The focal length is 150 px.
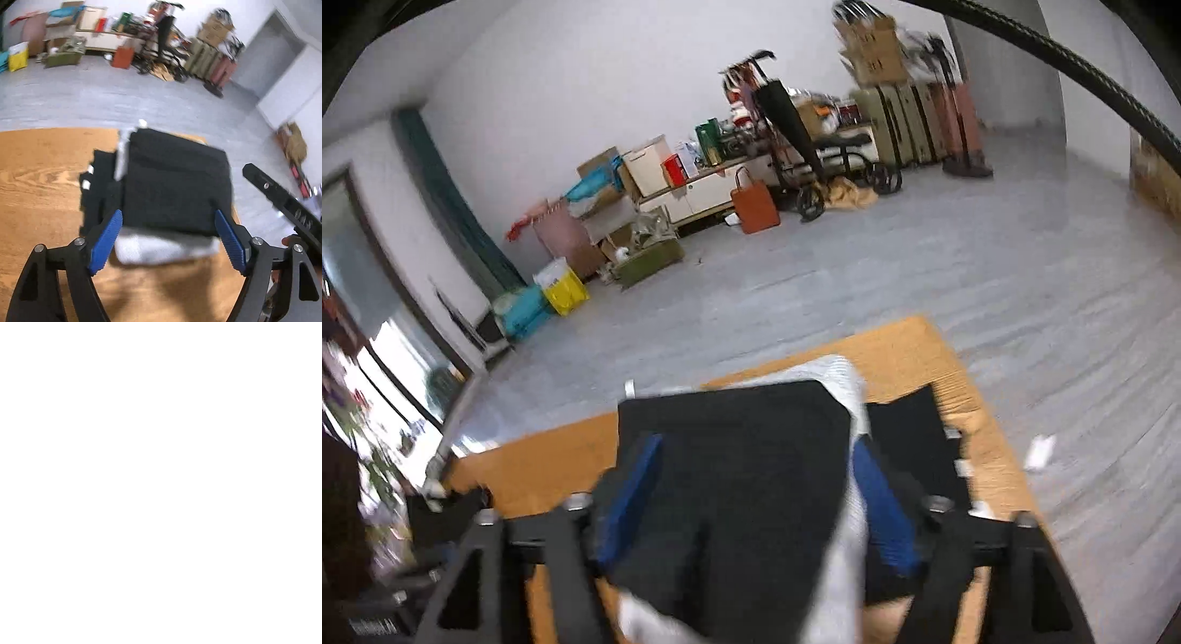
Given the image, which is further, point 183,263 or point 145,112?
point 145,112

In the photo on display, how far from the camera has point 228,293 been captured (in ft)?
0.674

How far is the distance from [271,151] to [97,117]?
247.9 cm

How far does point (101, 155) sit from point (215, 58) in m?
2.628

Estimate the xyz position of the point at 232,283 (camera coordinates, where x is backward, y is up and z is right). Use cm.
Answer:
(-22.1, -26.3, 15.0)

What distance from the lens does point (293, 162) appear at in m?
2.179

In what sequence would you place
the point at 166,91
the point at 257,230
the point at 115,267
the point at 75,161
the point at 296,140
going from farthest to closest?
the point at 296,140 > the point at 166,91 > the point at 257,230 > the point at 75,161 > the point at 115,267

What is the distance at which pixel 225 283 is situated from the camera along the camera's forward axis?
0.714ft

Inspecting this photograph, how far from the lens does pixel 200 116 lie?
1.555m

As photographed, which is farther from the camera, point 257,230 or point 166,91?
point 166,91

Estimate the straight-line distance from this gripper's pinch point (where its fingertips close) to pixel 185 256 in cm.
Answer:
13.2

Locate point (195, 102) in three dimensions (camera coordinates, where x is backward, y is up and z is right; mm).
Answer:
(-1711, 712, 401)

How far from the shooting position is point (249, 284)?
0.039m

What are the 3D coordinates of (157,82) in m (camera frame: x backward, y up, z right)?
(-1.648, 0.929, -0.045)

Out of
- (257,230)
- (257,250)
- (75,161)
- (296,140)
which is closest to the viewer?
(257,250)

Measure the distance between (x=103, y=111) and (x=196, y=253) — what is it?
111.1cm

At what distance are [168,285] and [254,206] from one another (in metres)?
1.275

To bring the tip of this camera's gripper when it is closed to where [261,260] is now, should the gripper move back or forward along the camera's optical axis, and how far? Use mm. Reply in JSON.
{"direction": "back", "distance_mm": 78}

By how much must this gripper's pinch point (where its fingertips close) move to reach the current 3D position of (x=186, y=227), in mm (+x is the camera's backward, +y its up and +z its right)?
(-60, -48, 27)

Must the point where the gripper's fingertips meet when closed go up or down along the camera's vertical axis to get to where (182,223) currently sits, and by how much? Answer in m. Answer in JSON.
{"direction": "down", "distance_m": 0.041}

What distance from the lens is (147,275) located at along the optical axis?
19.3cm

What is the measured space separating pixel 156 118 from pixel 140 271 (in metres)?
1.170

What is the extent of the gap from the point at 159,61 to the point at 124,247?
2137 mm

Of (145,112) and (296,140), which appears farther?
(296,140)

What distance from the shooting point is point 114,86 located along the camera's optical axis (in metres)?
1.289

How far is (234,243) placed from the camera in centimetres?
7.3

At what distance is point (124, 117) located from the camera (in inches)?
43.23
